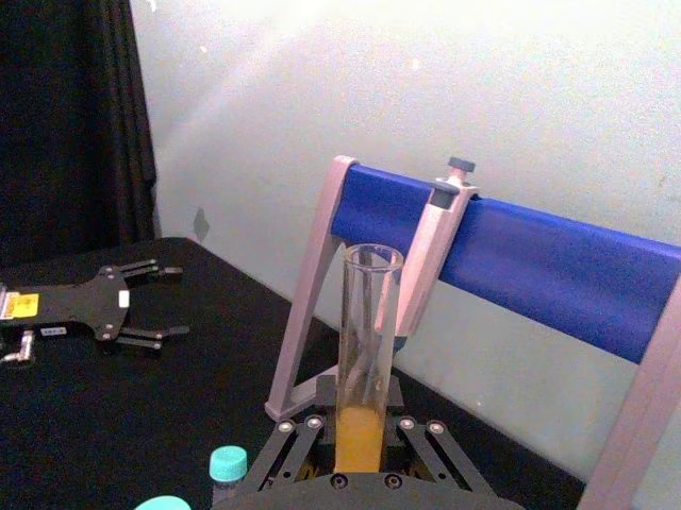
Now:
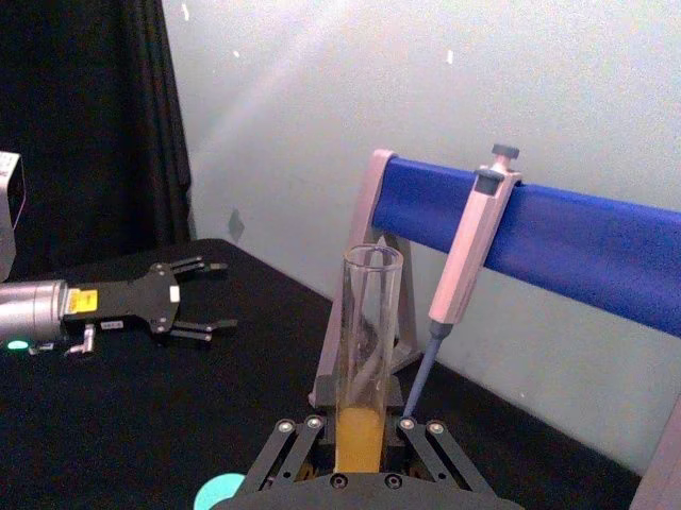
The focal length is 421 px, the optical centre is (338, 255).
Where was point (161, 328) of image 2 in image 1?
[106, 336]
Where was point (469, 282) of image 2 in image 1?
[424, 293]
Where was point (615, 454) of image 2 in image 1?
[563, 463]
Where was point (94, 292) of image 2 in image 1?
[34, 296]
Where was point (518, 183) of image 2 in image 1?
[474, 197]
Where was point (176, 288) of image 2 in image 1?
[125, 293]
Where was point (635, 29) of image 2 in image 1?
[590, 50]
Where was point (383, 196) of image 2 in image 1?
[343, 203]
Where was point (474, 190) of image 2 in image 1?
[429, 202]
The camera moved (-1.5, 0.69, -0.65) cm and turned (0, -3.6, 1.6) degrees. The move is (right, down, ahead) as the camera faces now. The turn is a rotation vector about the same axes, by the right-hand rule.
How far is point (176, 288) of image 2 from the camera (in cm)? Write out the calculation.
Match in image 1: (125, 293)
Lens distortion: small
Without the rotation = (125, 293) rotated by (0, 3.6, -1.6) degrees = (158, 297)
Disparity in x = 158 - 176 = -18 px
Pixels from centre = 158 - 338 = -180 px
Depth = (focal length * move right - pixels from centre * move ahead) / disparity = (421 * (-1.5) - (-180) * (-0.65)) / (-18) = (-631.5 - 117) / (-18) = -748.5 / (-18) = 41.6 cm
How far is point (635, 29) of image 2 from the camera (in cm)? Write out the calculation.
Match in image 1: (590, 50)
Lens distortion: small
Without the rotation = (590, 50) rotated by (0, 3.6, -1.6) degrees = (621, 34)
Disparity in x = 621 - 635 = -14 px
Pixels from centre = 621 - 338 = 283 px
Depth = (focal length * move right - pixels from centre * move ahead) / disparity = (421 * (-1.5) - 283 * (-0.65)) / (-14) = (-631.5 - (-183.95)) / (-14) = -447.55 / (-14) = 32.0 cm
